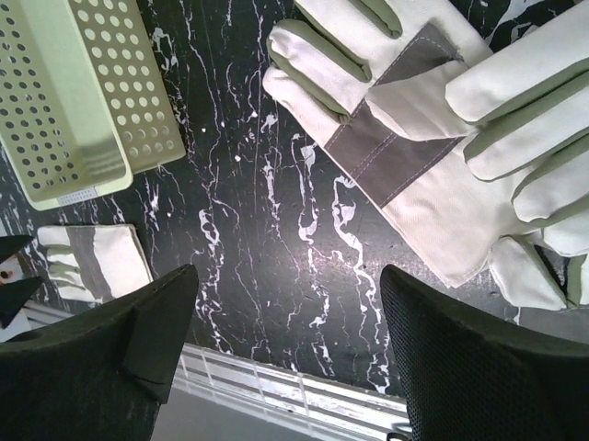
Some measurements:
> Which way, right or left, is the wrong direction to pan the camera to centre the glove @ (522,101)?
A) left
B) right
A
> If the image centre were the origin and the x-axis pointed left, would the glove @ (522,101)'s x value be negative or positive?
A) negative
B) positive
A
